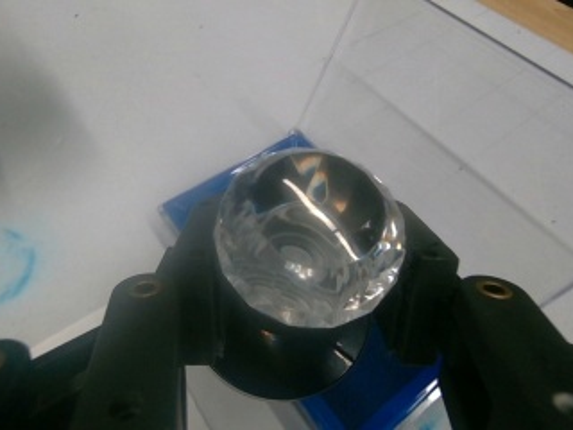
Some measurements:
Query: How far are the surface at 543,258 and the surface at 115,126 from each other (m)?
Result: Roughly 0.244 meters.
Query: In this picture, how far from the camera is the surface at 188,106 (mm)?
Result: Roughly 240 millimeters.
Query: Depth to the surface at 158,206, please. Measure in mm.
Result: Roughly 200 millimeters.
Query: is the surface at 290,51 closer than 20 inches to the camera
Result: Yep.
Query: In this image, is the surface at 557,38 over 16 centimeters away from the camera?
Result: Yep.
